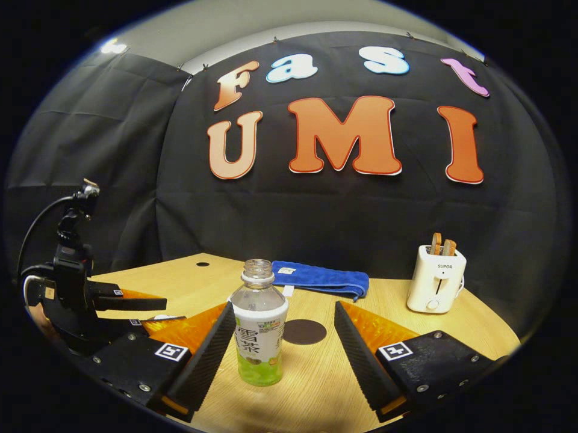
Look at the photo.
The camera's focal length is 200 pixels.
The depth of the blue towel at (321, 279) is 494 millimetres.
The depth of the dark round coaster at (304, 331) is 304 millimetres.
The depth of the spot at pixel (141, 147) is 730 millimetres.
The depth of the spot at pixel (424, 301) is 302 millimetres.
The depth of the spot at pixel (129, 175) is 704 millimetres.
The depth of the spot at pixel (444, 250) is 363 millimetres.
